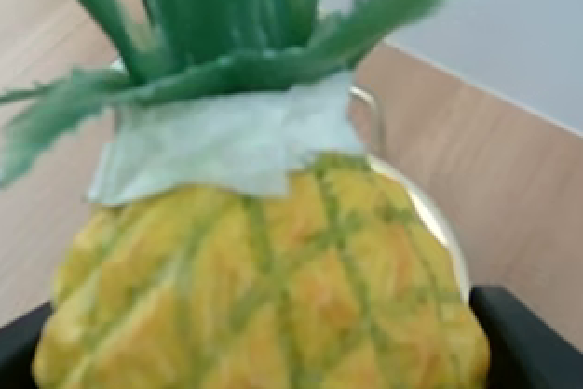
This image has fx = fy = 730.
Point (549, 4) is 94 mm above the table.
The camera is 370 mm above the table.
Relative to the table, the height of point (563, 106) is 19 mm.
